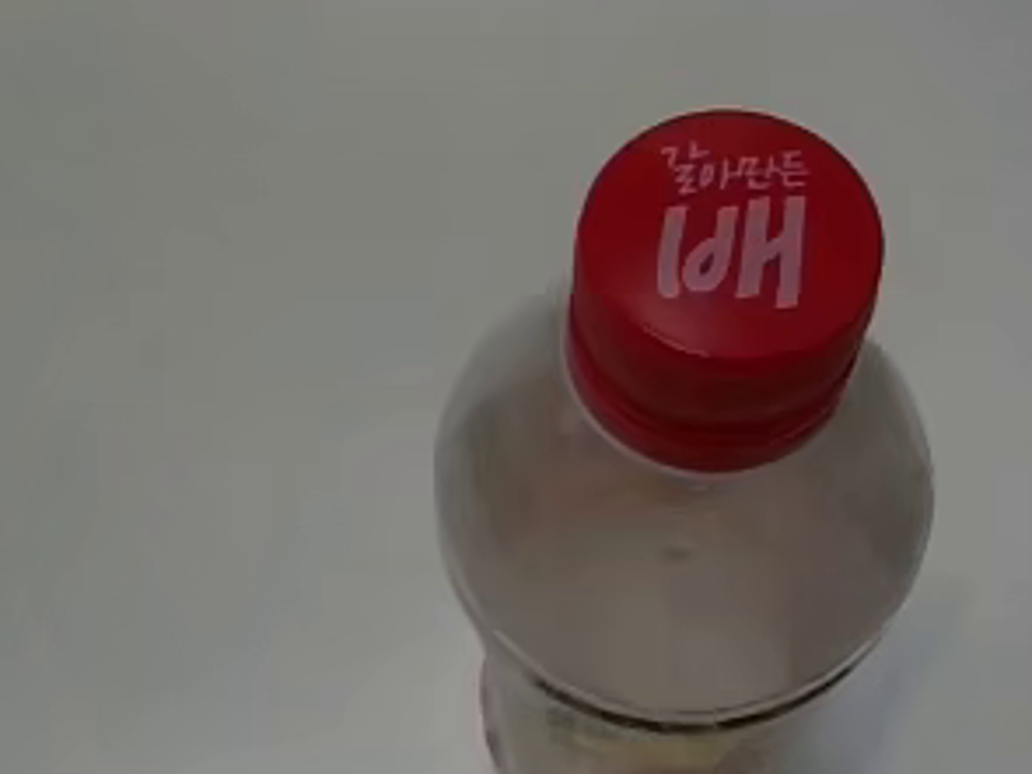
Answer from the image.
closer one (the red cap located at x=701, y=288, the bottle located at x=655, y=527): red cap
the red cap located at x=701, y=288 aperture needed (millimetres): 28
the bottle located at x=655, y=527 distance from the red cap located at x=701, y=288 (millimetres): 40
